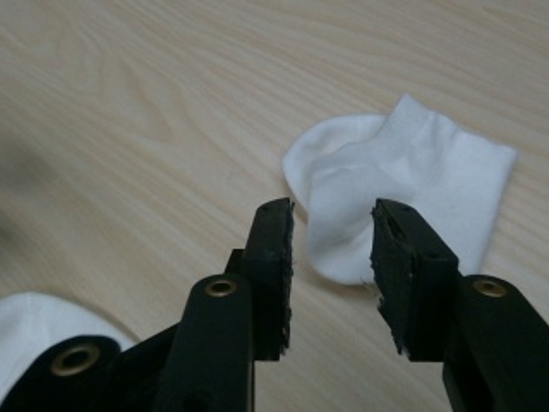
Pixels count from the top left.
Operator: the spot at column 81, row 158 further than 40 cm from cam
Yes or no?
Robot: no
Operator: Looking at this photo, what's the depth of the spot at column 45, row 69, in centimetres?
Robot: roughly 23 cm
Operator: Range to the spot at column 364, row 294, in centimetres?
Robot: roughly 16 cm
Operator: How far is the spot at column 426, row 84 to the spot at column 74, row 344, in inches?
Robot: roughly 8 in
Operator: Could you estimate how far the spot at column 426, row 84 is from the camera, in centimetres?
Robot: roughly 20 cm
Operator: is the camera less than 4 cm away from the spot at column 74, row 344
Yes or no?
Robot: no
